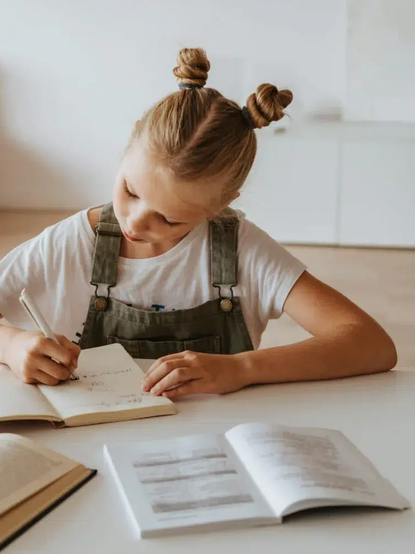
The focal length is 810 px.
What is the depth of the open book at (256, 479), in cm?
84.6
